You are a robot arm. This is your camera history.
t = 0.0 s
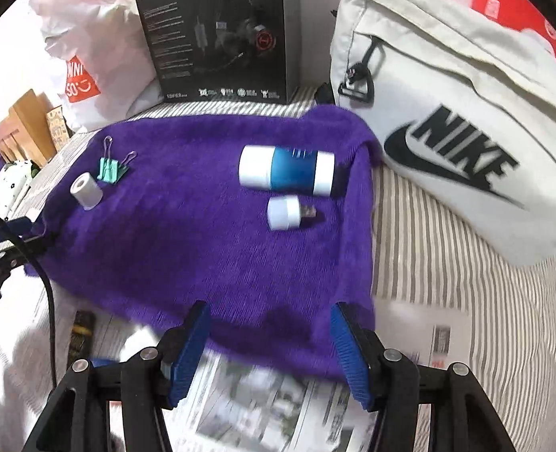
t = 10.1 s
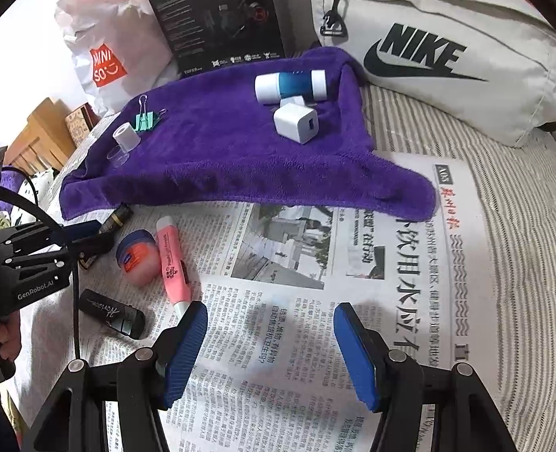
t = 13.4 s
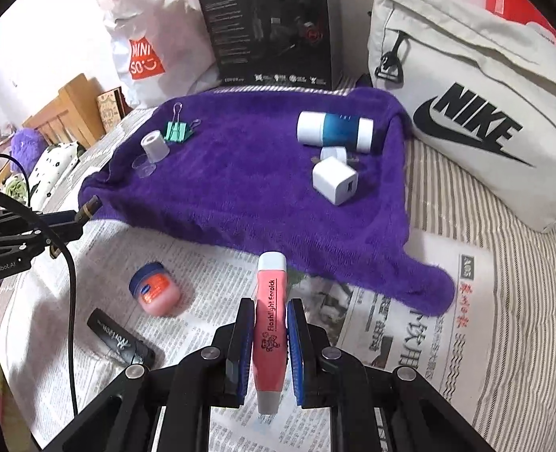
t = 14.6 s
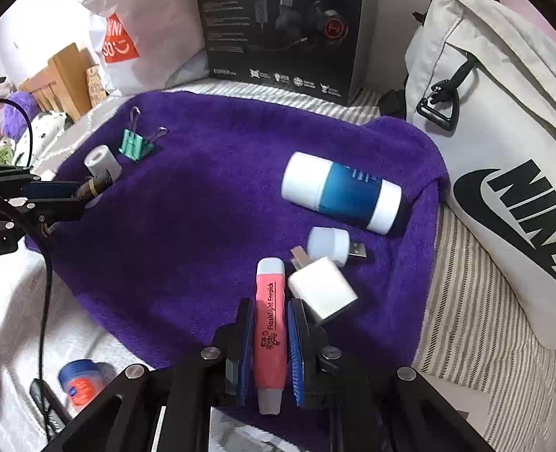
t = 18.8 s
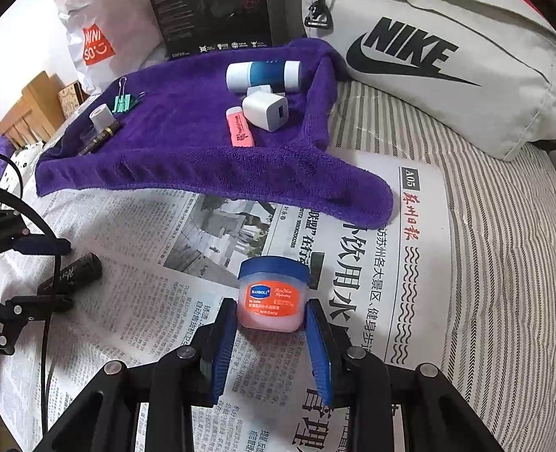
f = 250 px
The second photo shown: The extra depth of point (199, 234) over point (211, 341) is 2in.
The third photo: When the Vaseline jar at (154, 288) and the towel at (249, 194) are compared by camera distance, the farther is the towel.
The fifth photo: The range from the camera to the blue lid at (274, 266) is 5in.
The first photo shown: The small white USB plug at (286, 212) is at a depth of 7in.
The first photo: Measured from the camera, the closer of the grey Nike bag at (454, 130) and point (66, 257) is the grey Nike bag at (454, 130).
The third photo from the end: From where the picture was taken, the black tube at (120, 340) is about 6in away.
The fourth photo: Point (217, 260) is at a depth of 6in.
